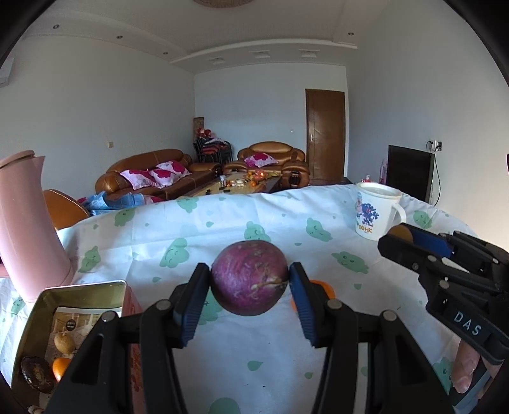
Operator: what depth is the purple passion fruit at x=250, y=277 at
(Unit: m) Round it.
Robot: About 0.10 m.
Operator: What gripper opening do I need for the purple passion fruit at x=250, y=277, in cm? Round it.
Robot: Best guess: 4 cm.
